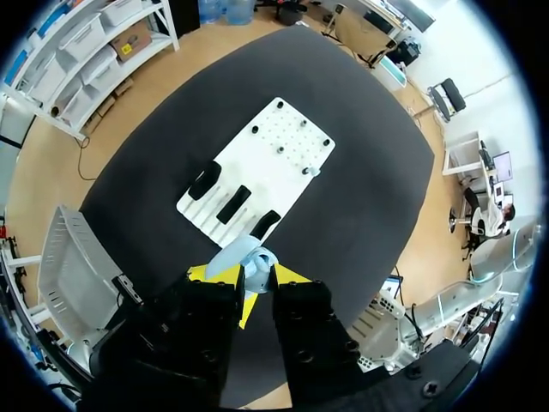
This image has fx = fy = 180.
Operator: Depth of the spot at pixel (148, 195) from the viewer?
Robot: Roughly 289 mm
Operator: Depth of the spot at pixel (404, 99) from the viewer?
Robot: Roughly 1328 mm
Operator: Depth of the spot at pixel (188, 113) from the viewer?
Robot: Roughly 311 mm
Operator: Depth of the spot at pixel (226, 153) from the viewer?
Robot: Roughly 309 mm
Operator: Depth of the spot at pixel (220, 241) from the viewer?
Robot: Roughly 297 mm
